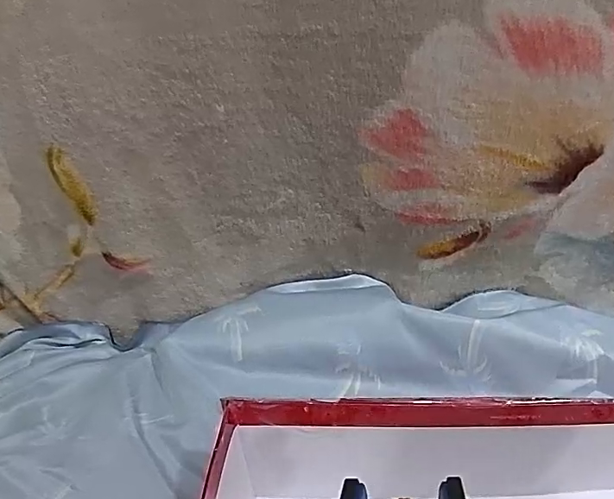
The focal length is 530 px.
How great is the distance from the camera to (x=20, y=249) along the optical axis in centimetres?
42.4

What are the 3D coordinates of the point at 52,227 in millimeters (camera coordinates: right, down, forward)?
(-211, -26, 406)

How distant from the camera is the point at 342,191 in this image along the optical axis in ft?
1.220

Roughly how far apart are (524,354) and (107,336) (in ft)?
1.204

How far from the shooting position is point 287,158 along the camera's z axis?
35.8 cm

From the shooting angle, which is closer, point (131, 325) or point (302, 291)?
point (302, 291)

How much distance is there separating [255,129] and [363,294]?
0.482 ft

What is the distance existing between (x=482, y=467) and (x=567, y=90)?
9.55 inches

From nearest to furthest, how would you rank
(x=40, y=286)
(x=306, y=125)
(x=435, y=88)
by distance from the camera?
(x=435, y=88), (x=306, y=125), (x=40, y=286)

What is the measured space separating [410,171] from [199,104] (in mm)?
147

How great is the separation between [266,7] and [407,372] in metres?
0.259

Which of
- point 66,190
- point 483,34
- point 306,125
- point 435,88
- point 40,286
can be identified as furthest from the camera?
point 40,286

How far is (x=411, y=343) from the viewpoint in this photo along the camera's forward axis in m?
0.363

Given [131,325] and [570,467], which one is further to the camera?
[131,325]

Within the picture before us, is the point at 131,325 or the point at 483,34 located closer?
the point at 483,34

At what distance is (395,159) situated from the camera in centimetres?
34.7

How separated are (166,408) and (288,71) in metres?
0.247

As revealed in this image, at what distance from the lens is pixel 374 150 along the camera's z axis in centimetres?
34.5

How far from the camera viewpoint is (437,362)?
357 millimetres

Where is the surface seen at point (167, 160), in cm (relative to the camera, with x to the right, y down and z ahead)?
(-9.8, -6.5, 36.2)

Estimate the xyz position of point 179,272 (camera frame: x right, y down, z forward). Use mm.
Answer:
(-104, 16, 426)

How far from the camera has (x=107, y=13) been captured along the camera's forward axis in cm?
29.6

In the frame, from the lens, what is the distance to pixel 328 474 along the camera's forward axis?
301 millimetres
